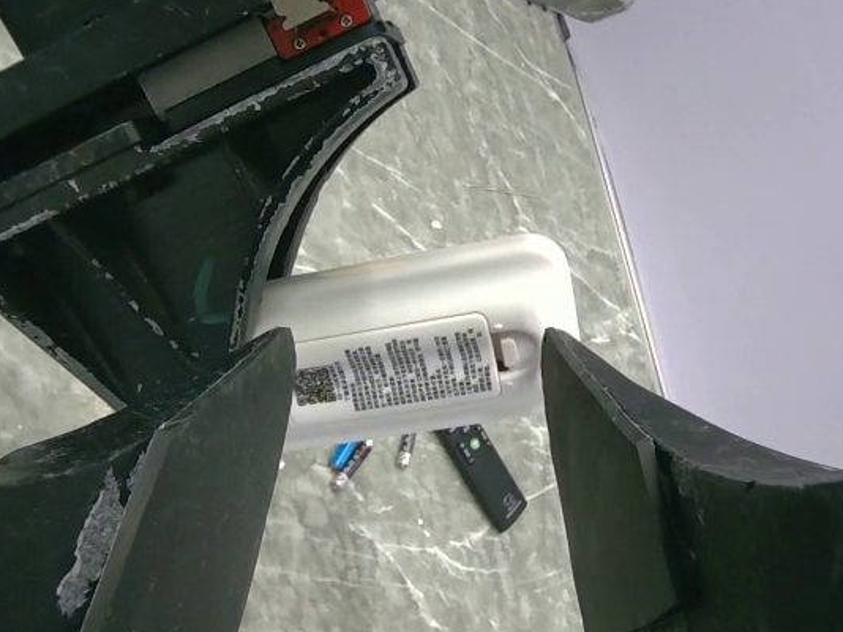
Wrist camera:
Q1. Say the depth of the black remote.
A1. 50.2 cm.

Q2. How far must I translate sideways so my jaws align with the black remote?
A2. Right: 3.0 cm.

